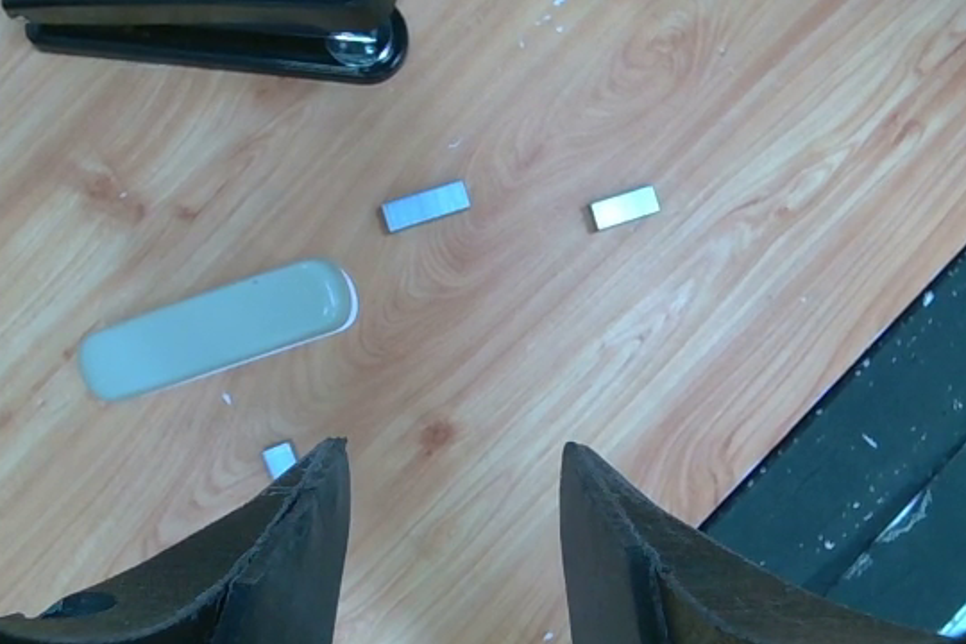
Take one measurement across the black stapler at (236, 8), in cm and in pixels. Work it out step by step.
Physical size ~ 14.5 cm
Opposite edges: (4, 8), (394, 8)
Apparent size = 394 - 4 = 390 px
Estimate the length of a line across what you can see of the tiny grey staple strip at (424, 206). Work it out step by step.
Physical size ~ 3.7 cm
Opposite edges: (384, 220), (467, 192)
Apparent size = sqrt((467 - 384)**2 + (220 - 192)**2) = 88 px
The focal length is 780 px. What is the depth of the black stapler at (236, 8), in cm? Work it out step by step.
Depth = focal length * physical size / apparent size = 780 * 14.5 / 390 = 29.0 cm
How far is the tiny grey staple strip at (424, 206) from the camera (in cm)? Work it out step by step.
Depth = focal length * physical size / apparent size = 780 * 3.7 / 88 = 32.8 cm
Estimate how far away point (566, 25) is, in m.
0.336
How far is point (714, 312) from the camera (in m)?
0.349
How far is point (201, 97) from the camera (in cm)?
32.2
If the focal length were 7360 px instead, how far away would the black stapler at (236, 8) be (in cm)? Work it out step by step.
Depth = focal length * physical size / apparent size = 7360 * 14.5 / 390 = 273.6 cm
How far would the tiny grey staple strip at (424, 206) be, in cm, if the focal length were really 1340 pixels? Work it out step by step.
Depth = focal length * physical size / apparent size = 1340 * 3.7 / 88 = 56.3 cm
